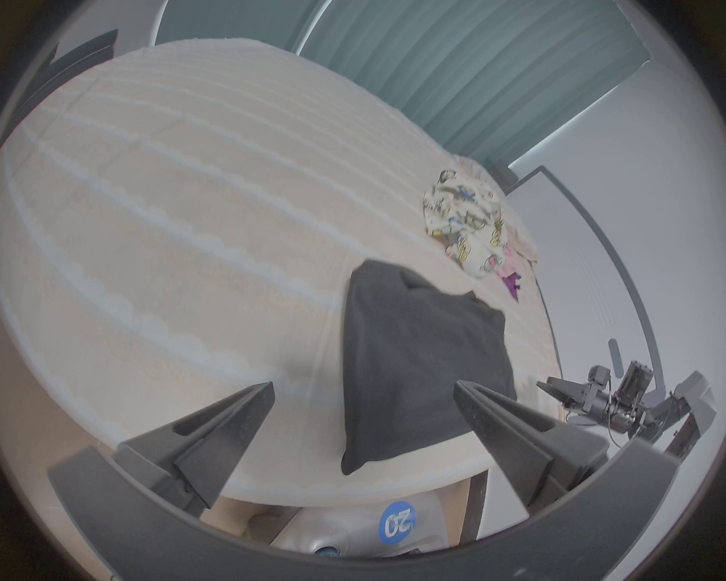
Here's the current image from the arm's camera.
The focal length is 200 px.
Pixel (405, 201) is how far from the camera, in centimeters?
33.1 cm
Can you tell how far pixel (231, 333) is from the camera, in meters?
0.118 m
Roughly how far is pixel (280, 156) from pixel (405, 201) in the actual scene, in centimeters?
22.0 cm
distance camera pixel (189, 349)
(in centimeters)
9.8 cm
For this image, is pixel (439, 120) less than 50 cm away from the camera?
No
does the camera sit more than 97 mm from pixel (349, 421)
Yes
